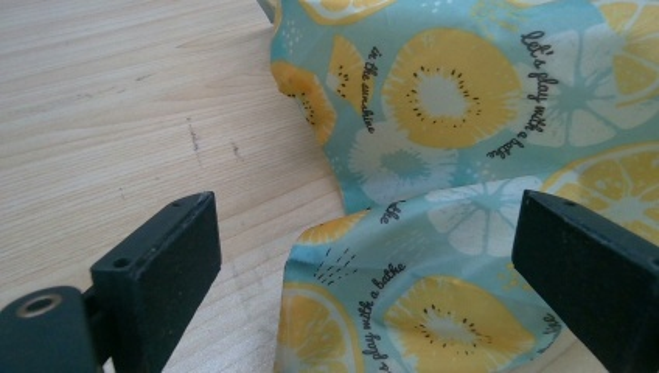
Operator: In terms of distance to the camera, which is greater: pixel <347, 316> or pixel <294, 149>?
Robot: pixel <294, 149>
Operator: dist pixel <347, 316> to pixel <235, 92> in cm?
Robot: 16
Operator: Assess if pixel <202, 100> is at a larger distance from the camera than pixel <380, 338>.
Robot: Yep.
